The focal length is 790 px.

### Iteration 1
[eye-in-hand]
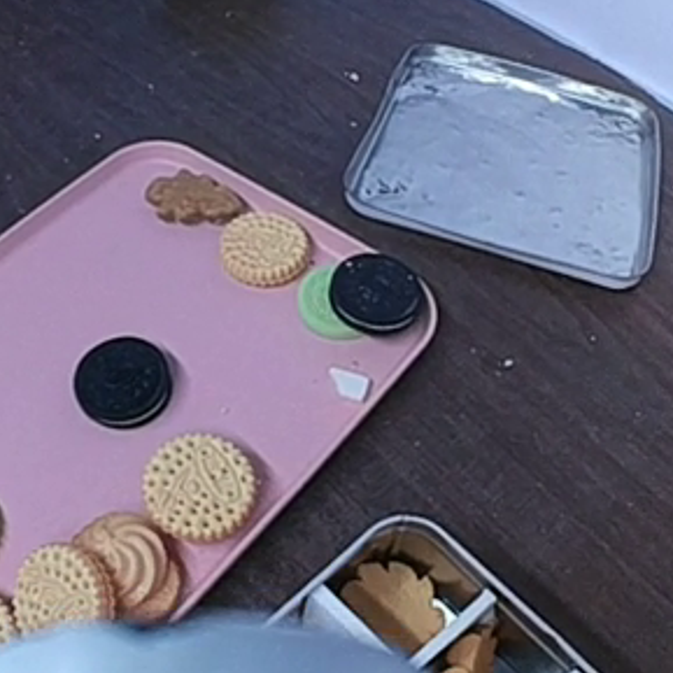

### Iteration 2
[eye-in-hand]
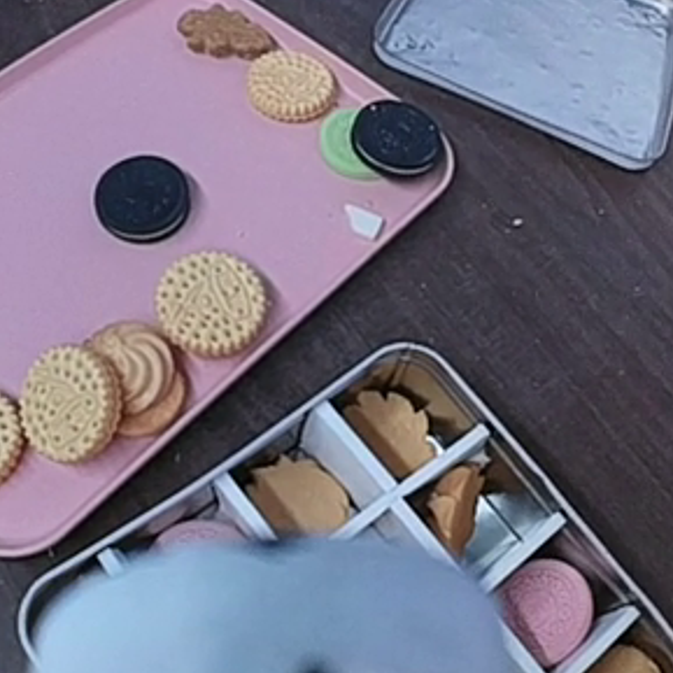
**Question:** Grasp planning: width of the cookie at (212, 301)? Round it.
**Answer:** Best guess: 0.05 m.

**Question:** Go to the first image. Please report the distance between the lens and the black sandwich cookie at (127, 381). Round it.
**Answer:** 0.36 m, roughly.

